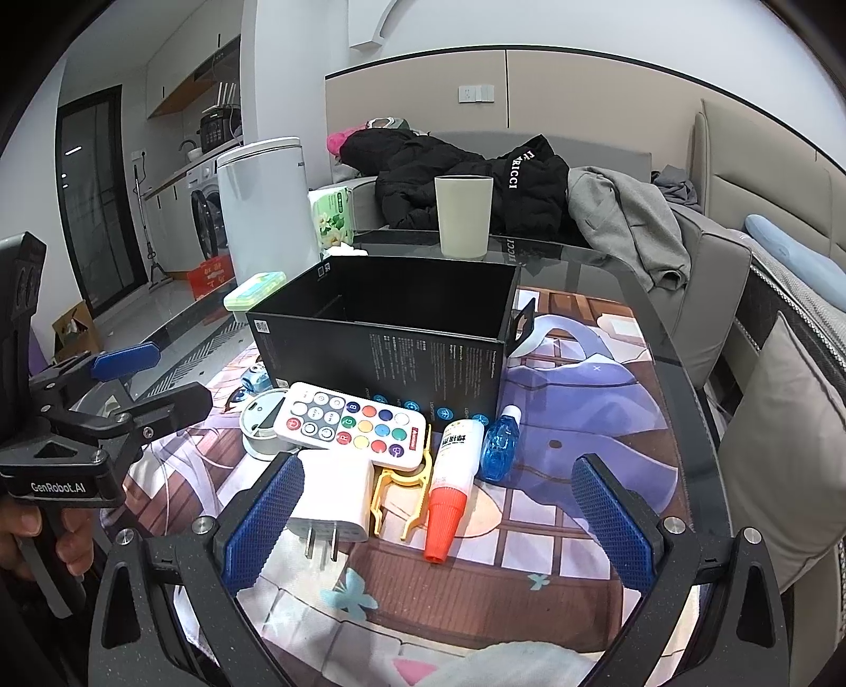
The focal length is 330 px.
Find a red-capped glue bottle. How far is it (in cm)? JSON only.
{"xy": [455, 489], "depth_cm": 15.2}
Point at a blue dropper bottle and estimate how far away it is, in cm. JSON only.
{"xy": [500, 447], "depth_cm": 16.0}
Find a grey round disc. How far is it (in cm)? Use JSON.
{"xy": [262, 423], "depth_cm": 19.2}
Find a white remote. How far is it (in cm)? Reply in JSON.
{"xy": [352, 426], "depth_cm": 17.8}
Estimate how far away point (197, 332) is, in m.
0.352
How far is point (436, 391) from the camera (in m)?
0.187
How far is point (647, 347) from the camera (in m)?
0.277
